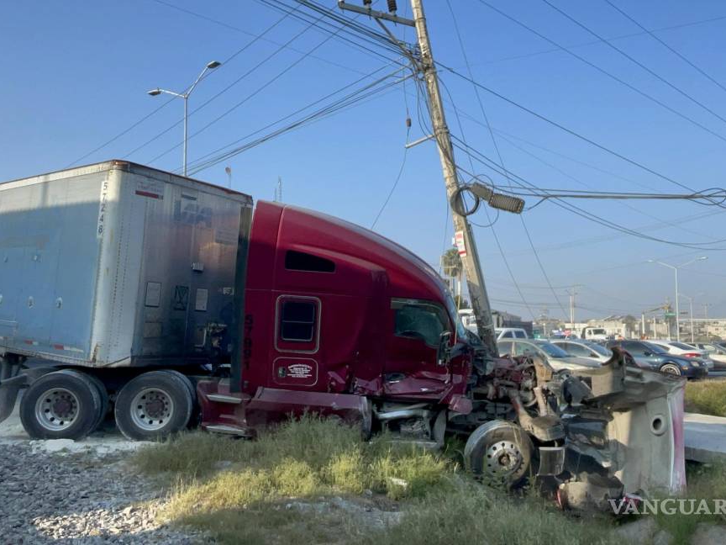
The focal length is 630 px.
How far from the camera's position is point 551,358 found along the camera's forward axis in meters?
17.5

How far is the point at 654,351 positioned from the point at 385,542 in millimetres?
24567

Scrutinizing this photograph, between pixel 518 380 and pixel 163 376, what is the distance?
5170 millimetres

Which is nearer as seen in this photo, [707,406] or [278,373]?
[278,373]

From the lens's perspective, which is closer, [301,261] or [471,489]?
[471,489]

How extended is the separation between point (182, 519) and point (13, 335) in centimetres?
648

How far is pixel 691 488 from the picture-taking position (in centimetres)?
692

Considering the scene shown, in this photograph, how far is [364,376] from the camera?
28.7ft

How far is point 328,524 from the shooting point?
223 inches

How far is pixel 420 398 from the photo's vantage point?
8713 mm

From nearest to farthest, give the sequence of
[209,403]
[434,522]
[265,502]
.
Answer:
[434,522], [265,502], [209,403]

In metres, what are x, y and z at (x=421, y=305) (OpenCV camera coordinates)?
(0.84, 0.48, 9.13)

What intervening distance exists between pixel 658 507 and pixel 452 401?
10.0ft

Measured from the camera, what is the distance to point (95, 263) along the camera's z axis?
913 cm

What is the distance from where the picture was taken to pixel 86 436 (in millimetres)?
9409

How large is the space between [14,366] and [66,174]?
345cm

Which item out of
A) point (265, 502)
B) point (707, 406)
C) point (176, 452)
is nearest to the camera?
point (265, 502)

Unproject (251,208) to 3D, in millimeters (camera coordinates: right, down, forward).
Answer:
(-1629, -938, 9161)

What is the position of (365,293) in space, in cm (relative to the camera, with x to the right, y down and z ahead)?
(3, 29, 887)

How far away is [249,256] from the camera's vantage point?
29.3 feet

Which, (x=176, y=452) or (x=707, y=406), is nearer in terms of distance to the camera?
(x=176, y=452)

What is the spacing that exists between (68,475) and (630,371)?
675 centimetres

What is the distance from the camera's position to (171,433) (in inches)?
361
